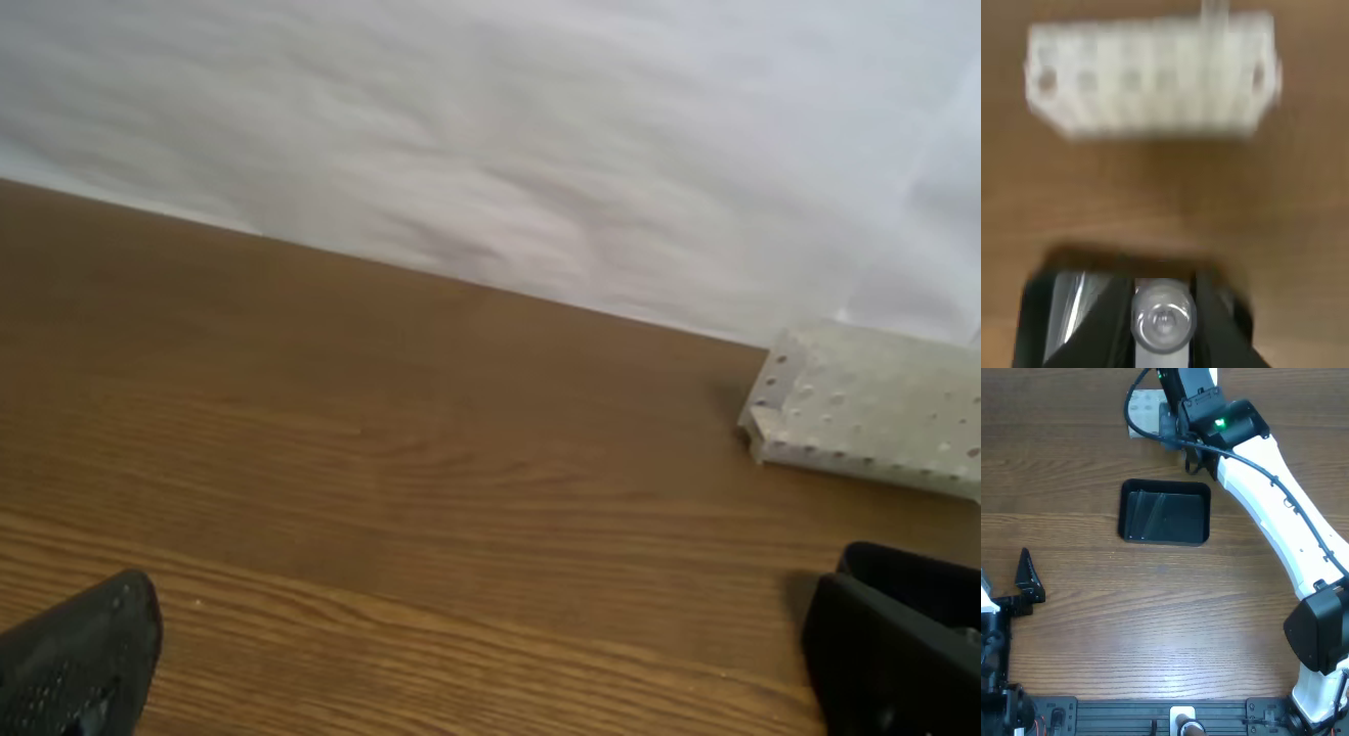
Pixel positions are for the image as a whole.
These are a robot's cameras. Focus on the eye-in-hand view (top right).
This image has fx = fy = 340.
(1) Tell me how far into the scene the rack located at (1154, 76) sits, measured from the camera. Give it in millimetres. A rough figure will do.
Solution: about 239 mm
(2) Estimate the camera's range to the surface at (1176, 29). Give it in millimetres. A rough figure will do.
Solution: about 243 mm
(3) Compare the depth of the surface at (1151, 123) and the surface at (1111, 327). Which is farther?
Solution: the surface at (1151, 123)
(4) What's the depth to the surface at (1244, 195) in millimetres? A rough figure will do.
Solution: about 310 mm
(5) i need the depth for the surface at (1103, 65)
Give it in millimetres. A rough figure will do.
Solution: about 244 mm
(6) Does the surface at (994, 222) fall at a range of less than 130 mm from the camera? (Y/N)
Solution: N
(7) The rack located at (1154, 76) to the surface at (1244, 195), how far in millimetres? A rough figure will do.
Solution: about 138 mm
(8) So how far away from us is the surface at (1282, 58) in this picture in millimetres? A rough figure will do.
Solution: about 329 mm
